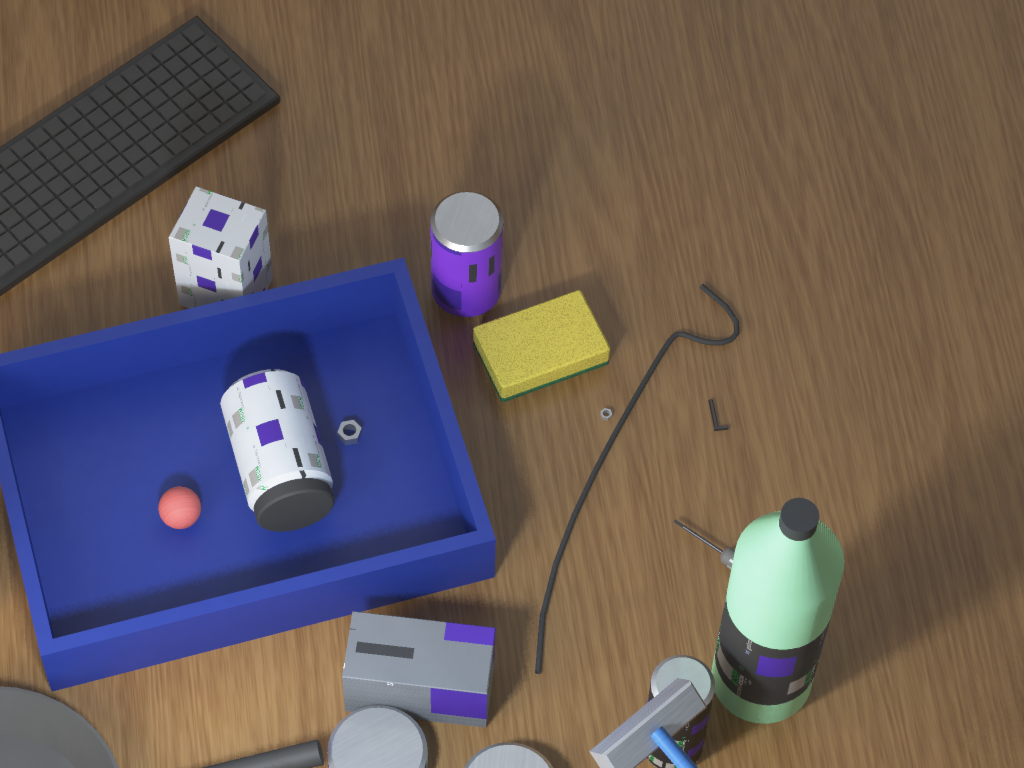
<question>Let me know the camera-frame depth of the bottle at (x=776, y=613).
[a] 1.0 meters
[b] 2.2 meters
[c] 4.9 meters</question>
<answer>[b]</answer>
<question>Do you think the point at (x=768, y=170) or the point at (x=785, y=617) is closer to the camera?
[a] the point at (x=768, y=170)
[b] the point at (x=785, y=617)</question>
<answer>[b]</answer>
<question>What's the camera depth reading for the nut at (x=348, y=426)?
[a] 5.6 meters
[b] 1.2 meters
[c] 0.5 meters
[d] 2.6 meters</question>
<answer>[d]</answer>
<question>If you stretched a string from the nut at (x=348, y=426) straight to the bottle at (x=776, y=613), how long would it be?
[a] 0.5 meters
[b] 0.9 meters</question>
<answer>[a]</answer>
